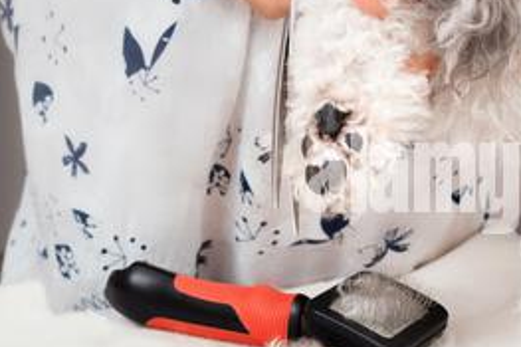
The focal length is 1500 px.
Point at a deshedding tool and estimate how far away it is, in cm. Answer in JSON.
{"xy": [284, 316], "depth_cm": 73.9}
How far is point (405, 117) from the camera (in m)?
0.65
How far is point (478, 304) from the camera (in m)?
0.81
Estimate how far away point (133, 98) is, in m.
0.78
